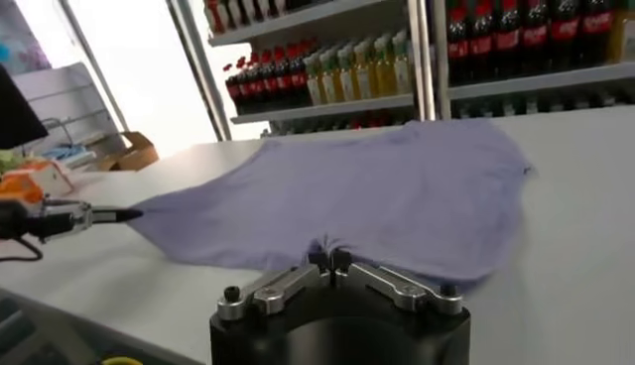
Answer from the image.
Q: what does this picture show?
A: two robot grippers handling a piece of purple fabric on a white table in front of shelves of bottled drinks.
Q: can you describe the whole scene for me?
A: a purple cloth is spread over a white table, with a black gripper holding its near edge and another gripper tugging at its left corner. behind the table are shelves stocked with dark soda bottles and some yellowish drinks. there's some clutter on the left, including an orange and white item and a brown box.
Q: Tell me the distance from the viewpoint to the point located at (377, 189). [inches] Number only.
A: 19.7
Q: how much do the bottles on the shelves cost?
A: i can't tell their price from this photo.
